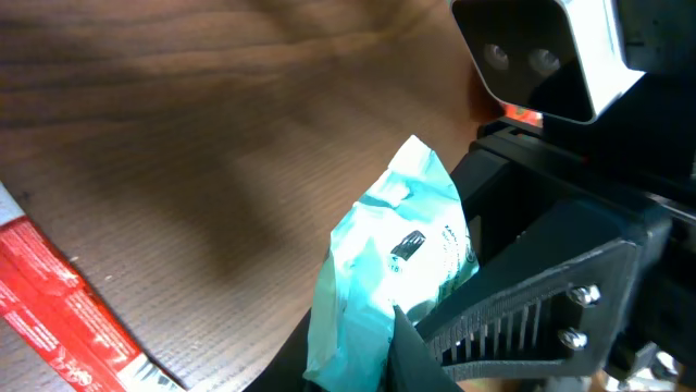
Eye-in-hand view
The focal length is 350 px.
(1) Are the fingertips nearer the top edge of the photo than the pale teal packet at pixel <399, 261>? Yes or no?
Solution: No.
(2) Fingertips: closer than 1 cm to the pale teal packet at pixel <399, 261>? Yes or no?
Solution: No.
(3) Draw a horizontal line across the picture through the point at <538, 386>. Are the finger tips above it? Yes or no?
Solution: Yes.
